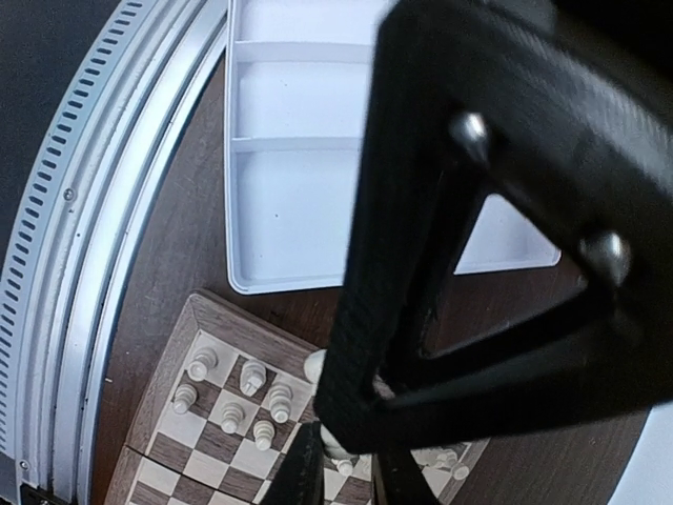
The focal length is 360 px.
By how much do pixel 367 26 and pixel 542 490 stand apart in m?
0.552

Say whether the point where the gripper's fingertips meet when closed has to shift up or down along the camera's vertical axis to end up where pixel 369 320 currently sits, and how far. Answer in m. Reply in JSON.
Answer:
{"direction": "up", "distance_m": 0.043}

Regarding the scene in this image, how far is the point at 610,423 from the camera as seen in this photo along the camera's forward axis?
0.350 m

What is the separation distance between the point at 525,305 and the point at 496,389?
1.022 ft

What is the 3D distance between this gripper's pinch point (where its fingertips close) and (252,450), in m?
0.188

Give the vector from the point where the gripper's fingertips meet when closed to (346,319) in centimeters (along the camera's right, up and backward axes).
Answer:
(-0.1, 4.3, 3.2)

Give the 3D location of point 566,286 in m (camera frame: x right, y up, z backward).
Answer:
(0.237, -0.039, -0.325)

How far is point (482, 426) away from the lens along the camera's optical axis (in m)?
0.048

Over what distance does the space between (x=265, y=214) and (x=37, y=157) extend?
0.218 m

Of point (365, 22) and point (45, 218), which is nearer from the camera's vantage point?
point (45, 218)

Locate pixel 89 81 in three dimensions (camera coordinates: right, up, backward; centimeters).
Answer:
(-22.0, 14.7, -23.3)

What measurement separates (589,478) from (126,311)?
59.1cm

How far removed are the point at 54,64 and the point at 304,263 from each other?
303 mm

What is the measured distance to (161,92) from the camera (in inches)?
9.79

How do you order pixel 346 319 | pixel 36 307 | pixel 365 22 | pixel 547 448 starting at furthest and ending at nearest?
pixel 547 448 → pixel 365 22 → pixel 36 307 → pixel 346 319

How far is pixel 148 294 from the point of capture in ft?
0.814

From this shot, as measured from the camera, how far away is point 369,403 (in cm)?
6.3

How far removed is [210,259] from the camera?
0.848 ft

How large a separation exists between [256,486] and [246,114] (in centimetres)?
29.6

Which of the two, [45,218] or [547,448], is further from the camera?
[547,448]

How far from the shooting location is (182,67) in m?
0.252

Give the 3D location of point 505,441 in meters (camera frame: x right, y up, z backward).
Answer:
(0.171, -0.201, -0.311)

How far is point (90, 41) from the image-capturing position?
0.232 m

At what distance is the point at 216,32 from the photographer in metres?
0.258

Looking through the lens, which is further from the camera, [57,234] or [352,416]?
[57,234]

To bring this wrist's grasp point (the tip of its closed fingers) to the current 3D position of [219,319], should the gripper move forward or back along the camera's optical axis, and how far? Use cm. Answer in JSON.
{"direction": "forward", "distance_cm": 14.4}

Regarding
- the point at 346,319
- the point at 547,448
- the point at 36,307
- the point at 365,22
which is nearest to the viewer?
the point at 346,319
